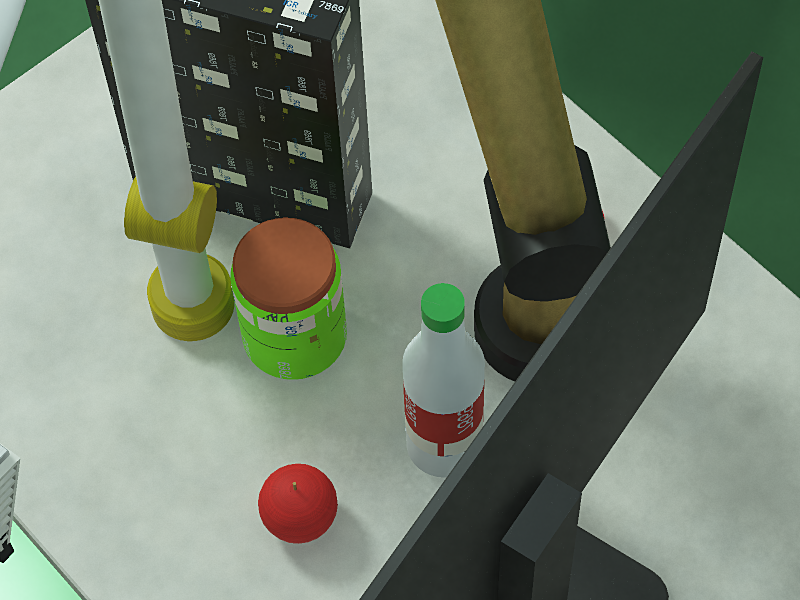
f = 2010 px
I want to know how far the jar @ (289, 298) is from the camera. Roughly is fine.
5 ft
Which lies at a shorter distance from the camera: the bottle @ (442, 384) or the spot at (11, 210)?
the bottle @ (442, 384)
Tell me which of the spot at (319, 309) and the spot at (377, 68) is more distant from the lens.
the spot at (377, 68)
